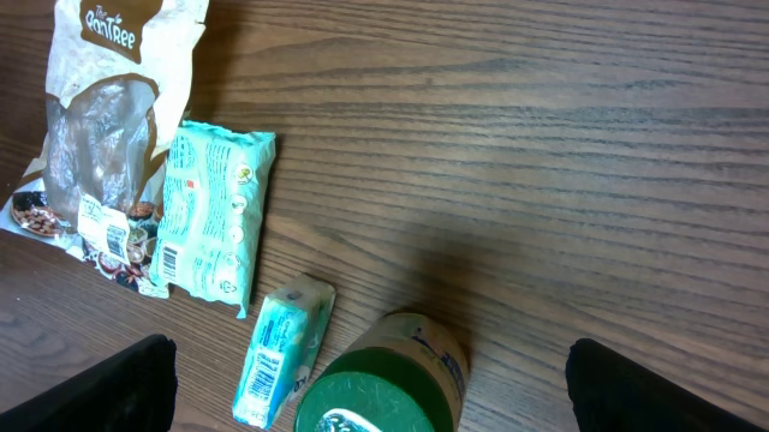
In the wrist camera view, aligning the jaws with the snack pouch at 220,160 takes a move of 99 mm left and 3 mm up.
The off-center distance of the brown Pantree snack bag at 84,205 from the gripper centerline is 212 mm left.
In the gripper's forward direction, the gap from the tips to the snack pouch at 220,160 measures 156 mm.
